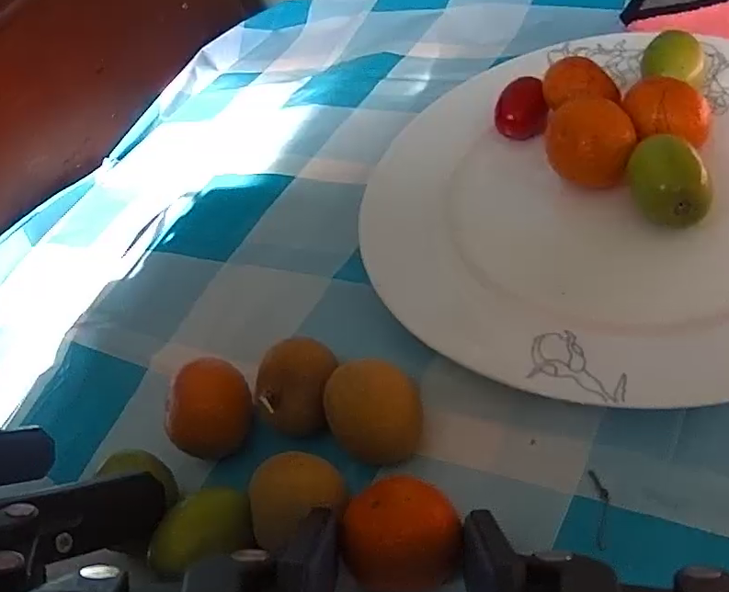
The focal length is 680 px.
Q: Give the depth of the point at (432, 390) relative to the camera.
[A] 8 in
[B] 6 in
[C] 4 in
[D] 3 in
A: A
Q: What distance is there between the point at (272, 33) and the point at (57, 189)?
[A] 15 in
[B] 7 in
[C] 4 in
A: B
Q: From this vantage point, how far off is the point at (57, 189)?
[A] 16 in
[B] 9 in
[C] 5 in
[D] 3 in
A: A
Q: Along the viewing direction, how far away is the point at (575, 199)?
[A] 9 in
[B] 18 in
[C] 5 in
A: A
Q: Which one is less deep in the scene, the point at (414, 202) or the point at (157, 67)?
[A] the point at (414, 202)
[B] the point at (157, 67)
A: A
